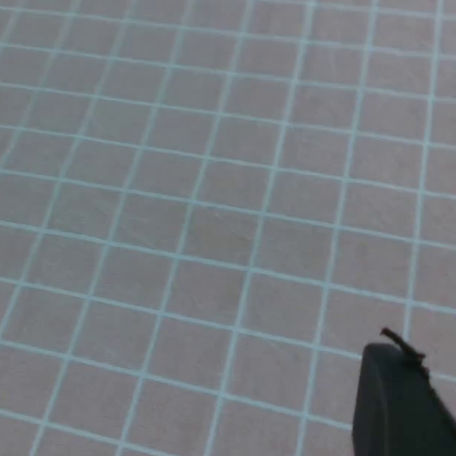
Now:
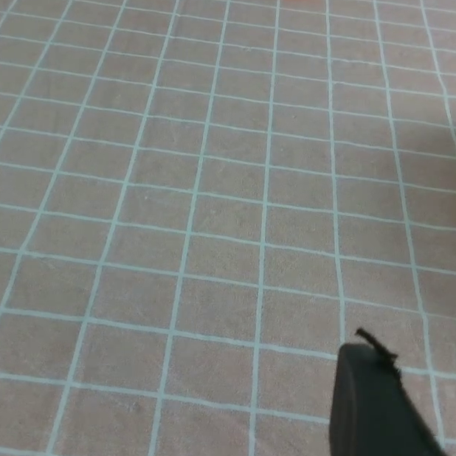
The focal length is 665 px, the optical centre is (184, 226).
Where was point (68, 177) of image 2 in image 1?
[231, 119]
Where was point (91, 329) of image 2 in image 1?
[255, 278]
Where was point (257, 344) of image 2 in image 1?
[409, 301]
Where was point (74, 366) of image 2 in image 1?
[240, 313]
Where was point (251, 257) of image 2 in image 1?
[408, 206]
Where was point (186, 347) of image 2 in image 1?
[340, 300]
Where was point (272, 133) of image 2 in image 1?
[438, 56]
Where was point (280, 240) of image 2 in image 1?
[439, 187]
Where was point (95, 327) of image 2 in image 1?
[258, 276]
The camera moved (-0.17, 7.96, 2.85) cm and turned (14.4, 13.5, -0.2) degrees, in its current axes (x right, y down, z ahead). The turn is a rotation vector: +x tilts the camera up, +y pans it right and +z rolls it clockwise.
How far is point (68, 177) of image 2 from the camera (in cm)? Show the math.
Match in image 1: (231, 119)
Lens distortion: small
Without the rotation = (231, 119) rotated by (-14.4, -13.5, 0.2) degrees = (73, 288)
Parallax in y = 288 - 177 = 111 px
Pixels from centre = 288 - 226 = 62 px
Depth = (focal length * move down - pixels from centre * move ahead) / parallax = (665 * 7.96 - 62 * 2.85) / 111 = (5293.4 - 176.7) / 111 = 5116.7 / 111 = 46.1 cm
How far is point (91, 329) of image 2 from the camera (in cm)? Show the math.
Match in image 1: (255, 278)
Lens distortion: small
Without the rotation = (255, 278) rotated by (-14.4, -13.5, 0.2) degrees = (96, 454)
Parallax in y = 454 - 329 = 125 px
Pixels from centre = 454 - 226 = 228 px
Depth = (focal length * move down - pixels from centre * move ahead) / parallax = (665 * 7.96 - 228 * 2.85) / 125 = (5293.4 - 649.8) / 125 = 4643.6 / 125 = 37.1 cm
